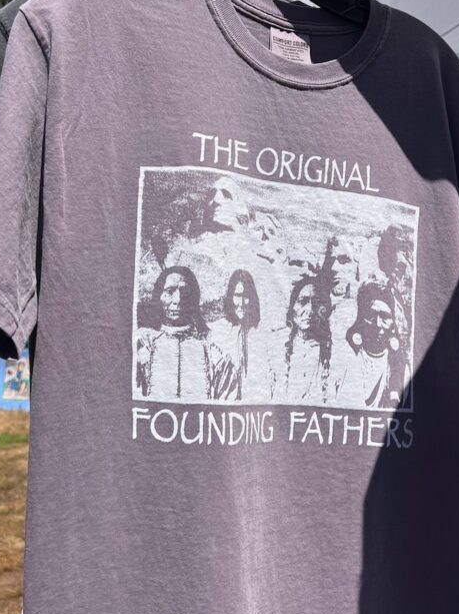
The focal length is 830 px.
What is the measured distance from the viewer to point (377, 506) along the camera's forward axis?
4.00ft

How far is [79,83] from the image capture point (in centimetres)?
111

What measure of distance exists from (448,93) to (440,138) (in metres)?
0.09

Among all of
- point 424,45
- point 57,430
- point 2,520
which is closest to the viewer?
point 57,430

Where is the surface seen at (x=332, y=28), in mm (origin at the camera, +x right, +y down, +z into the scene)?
(164, -443, 1294)

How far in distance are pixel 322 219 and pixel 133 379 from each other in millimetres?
362

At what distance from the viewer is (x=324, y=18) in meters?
1.30

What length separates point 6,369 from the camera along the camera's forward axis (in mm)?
7673

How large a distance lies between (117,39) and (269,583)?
2.57ft

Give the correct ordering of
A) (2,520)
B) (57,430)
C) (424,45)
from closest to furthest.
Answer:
(57,430) → (424,45) → (2,520)

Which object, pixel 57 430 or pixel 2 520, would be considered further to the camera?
pixel 2 520

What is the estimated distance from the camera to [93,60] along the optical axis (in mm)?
1126

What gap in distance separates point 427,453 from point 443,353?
0.15 meters

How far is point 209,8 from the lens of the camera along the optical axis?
1185 mm

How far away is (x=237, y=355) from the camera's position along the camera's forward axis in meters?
1.17

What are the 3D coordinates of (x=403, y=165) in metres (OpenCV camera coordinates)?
(0.27, -0.22, 1.26)

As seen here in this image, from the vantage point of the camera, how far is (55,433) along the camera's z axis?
3.57 ft

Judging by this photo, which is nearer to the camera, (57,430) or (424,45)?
(57,430)

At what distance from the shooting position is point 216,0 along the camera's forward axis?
119 centimetres

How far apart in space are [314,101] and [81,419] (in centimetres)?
56

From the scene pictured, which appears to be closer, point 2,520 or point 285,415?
point 285,415

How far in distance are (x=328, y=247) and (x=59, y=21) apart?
1.63ft

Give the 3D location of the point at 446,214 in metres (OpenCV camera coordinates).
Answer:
(0.33, -0.14, 1.27)
